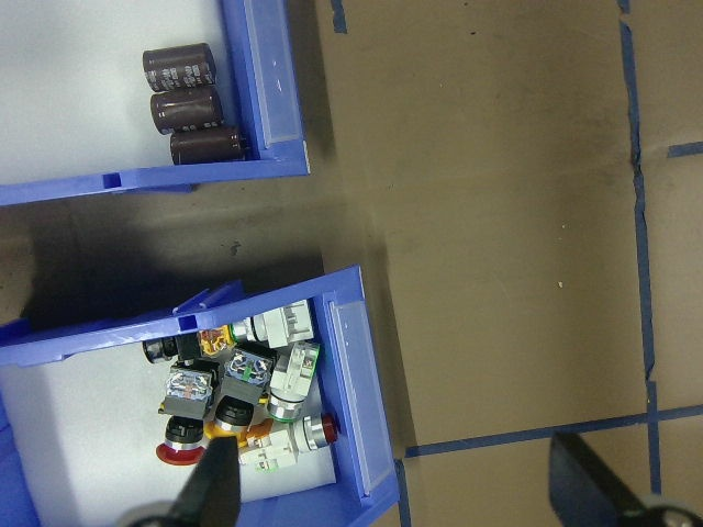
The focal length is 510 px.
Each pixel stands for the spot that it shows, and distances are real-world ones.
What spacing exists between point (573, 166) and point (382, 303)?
0.202 m

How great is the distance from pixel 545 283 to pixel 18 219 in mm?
460

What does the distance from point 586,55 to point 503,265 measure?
18.8 centimetres

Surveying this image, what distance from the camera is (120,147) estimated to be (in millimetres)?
411

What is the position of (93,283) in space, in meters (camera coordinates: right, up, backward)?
(-0.227, -0.018, -0.440)

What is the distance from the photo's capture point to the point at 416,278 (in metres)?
0.445

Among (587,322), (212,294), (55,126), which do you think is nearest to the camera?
(212,294)

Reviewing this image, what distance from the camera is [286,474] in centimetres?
43.2

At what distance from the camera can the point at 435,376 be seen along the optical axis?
0.456 m

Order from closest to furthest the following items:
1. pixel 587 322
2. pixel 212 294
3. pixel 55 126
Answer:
pixel 212 294
pixel 55 126
pixel 587 322

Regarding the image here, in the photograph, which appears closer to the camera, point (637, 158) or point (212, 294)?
point (212, 294)

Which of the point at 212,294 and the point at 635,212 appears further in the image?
the point at 635,212

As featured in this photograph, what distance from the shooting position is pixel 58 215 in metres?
0.433

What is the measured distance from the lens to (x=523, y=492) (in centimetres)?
47.2

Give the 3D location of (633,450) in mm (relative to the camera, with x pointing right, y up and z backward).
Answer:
(257, -174, -469)

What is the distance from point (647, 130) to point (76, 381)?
52.6 cm

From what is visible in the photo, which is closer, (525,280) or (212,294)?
(212,294)

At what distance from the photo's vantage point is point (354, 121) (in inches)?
16.82

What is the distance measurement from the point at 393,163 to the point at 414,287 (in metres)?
0.109

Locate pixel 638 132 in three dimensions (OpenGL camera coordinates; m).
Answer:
(0.242, 0.112, -0.433)

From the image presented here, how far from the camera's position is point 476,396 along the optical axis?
459mm

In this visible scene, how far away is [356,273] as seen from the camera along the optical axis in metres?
0.388

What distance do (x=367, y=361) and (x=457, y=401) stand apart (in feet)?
0.379
